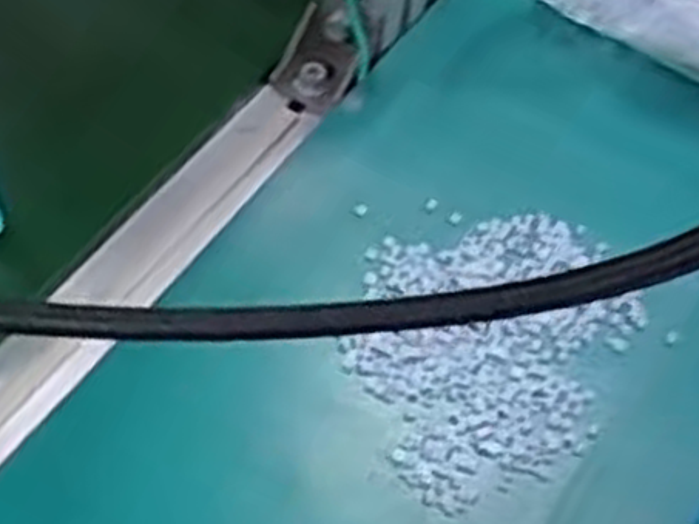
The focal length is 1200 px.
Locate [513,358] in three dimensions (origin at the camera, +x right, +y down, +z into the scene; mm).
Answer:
(69, 41, 504)

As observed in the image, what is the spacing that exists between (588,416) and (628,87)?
184mm

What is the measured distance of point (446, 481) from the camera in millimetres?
472

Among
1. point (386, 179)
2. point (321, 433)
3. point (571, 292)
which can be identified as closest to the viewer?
point (571, 292)

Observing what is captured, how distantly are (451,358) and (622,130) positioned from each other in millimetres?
155

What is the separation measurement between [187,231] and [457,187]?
123mm

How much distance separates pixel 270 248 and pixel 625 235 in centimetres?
16.1

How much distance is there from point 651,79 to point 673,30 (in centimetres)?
2.7

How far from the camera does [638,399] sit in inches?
19.94

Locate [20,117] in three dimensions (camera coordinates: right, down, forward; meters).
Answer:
(-0.167, -0.074, 0.618)

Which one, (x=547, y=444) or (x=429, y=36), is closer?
(x=547, y=444)

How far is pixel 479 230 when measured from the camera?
535mm

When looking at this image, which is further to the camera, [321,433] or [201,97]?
[201,97]

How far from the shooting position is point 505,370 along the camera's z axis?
1.639 feet

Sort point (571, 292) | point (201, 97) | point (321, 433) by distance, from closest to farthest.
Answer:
point (571, 292) → point (321, 433) → point (201, 97)

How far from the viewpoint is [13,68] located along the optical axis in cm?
61.8

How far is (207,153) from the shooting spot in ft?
1.790

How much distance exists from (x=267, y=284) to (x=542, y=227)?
0.127m

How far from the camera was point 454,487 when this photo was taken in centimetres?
47.1

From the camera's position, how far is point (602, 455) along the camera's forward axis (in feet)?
1.589

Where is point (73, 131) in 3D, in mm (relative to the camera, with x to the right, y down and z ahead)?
(-142, -67, 625)

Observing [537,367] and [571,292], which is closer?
[571,292]

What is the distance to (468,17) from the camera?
1.977 ft
